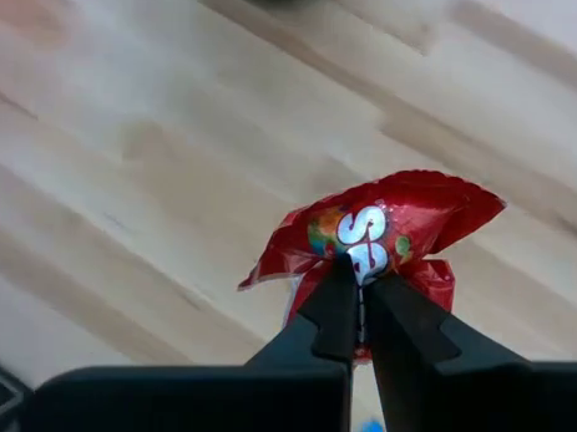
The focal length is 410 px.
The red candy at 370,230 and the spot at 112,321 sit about 27.2 centimeters from each other.
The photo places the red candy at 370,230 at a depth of 10.3 centimeters.
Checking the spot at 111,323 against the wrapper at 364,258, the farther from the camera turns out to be the spot at 111,323.
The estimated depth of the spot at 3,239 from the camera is 33.5 centimeters.
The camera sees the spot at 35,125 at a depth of 32.2 centimeters.
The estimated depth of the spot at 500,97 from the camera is 24.0 centimeters.
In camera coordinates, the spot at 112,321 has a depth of 31.7 centimeters.
